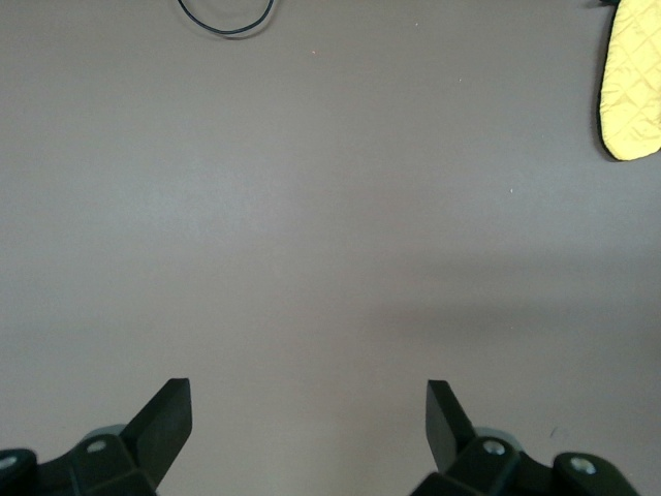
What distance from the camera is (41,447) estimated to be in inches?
24.33

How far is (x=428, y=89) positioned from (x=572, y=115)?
0.710ft

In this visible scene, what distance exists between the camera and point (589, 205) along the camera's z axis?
0.590 m

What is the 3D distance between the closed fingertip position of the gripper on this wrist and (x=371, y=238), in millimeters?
443

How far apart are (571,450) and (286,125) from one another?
659 millimetres

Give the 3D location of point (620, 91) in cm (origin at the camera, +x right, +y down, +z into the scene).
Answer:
(41.1, -23.1, 56.9)

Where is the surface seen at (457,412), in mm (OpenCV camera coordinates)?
(39, 50, 125)

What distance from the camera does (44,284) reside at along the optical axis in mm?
602

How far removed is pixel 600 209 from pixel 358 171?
364 millimetres

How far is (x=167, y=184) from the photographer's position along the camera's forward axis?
591 millimetres

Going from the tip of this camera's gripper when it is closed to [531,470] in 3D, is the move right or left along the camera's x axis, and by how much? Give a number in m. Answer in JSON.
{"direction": "right", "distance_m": 0.062}

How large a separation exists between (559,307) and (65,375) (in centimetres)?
76.0

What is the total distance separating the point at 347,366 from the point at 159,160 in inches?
16.36

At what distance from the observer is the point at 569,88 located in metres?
0.580

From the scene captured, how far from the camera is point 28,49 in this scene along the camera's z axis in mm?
580

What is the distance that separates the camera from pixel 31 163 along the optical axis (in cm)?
59.1

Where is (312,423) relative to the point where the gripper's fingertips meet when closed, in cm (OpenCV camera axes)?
(-2.2, 20.0, 44.9)

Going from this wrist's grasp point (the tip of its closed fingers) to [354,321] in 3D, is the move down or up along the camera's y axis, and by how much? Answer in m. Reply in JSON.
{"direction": "down", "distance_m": 0.042}

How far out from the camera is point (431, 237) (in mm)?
594

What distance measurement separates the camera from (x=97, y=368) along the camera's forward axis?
23.99 inches

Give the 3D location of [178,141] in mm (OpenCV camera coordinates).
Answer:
(-229, -164, 587)

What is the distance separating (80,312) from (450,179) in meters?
0.593
